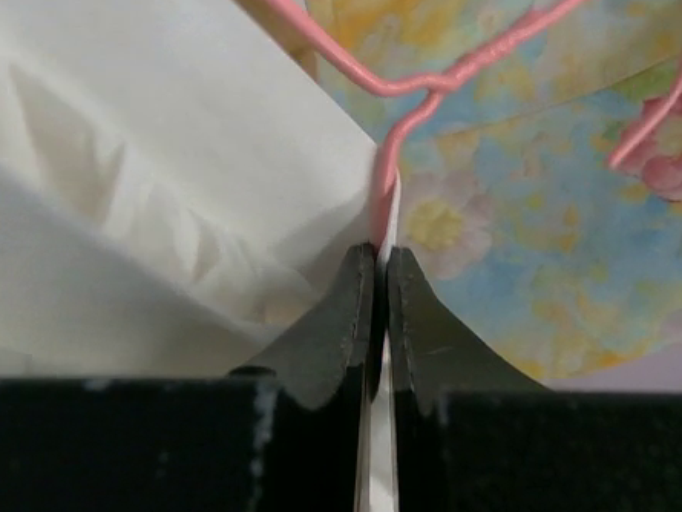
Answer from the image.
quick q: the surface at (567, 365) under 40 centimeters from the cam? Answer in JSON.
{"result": true}

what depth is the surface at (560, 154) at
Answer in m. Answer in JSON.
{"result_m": 0.213}

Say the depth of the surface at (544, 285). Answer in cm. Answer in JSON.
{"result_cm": 19.7}

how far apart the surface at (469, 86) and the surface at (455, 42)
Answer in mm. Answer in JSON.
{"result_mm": 20}

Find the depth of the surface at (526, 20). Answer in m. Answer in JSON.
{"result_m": 0.232}

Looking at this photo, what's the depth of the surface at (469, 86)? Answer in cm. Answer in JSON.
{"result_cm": 23.7}

